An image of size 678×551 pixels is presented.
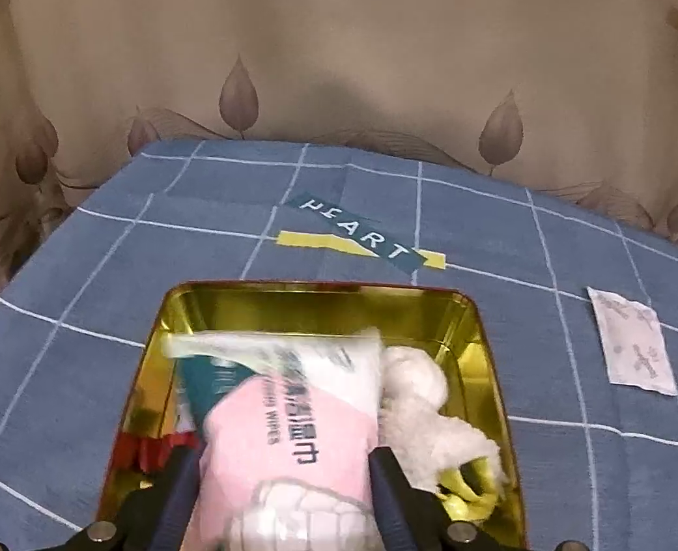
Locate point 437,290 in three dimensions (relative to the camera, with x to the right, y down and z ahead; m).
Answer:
(0.056, 0.007, 0.223)

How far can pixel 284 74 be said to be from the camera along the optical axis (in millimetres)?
381

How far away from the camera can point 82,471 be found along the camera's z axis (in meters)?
0.17

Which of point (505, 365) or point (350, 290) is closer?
point (350, 290)

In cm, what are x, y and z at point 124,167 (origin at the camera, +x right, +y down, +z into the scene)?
(-23.7, -13.3, 40.0)

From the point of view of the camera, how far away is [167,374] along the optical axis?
0.19 m

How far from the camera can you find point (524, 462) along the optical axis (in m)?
0.20

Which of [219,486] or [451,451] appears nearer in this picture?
[219,486]

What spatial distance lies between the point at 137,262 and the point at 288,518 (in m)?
0.26

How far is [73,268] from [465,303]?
0.976 feet

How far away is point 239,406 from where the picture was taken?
0.12 meters

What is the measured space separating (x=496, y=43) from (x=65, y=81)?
1.537 feet

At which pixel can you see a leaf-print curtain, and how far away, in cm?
[288, 60], 36.8 cm

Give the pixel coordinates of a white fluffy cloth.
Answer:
[419,411]

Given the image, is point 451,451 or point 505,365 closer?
point 451,451

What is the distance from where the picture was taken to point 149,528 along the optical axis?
0.06 metres

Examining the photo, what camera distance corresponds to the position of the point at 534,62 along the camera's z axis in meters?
0.33

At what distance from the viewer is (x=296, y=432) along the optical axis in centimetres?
11.6

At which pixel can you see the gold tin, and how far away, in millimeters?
(321, 297), 224 millimeters

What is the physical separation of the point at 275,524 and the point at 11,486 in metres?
0.19
